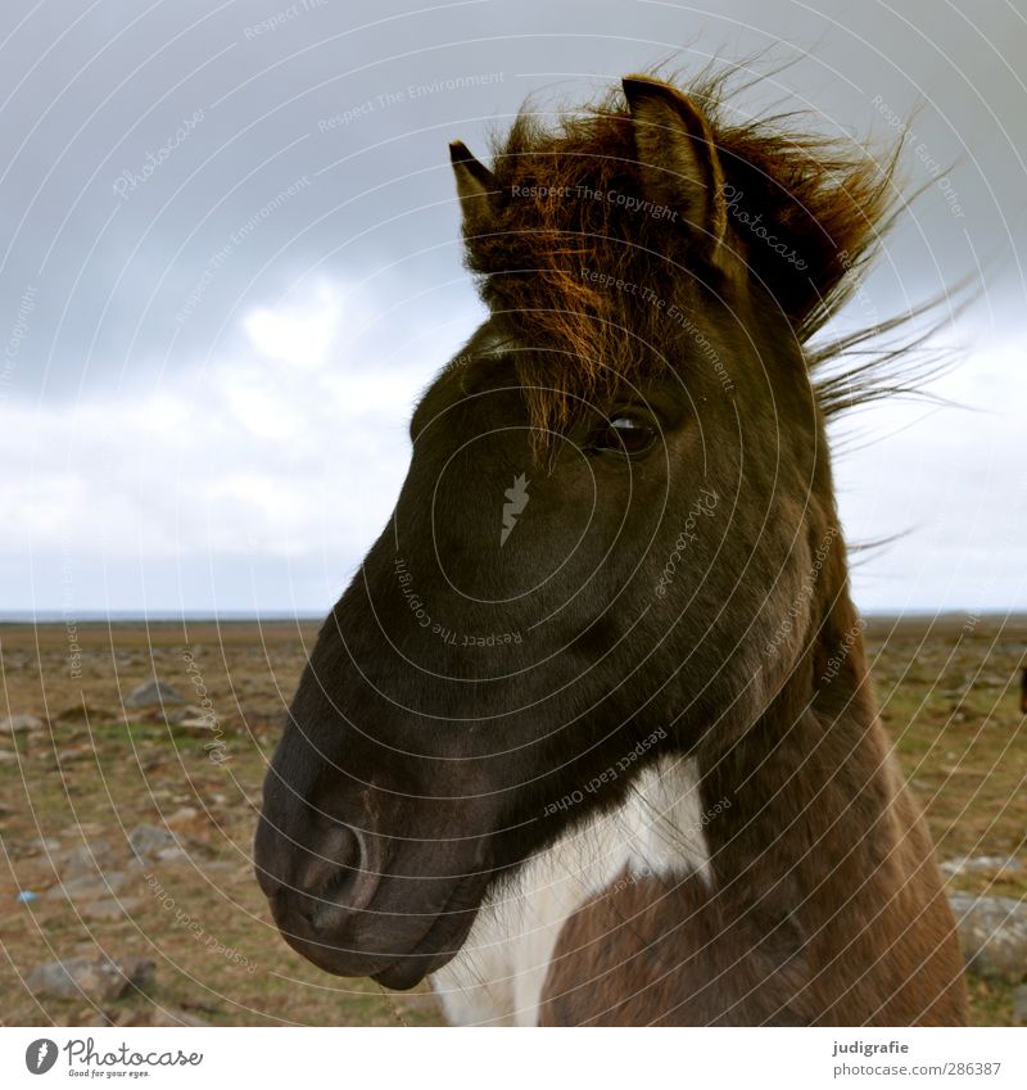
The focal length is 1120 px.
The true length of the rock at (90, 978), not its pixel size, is 0.32 meters.
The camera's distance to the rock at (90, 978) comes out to 2.84 meters.
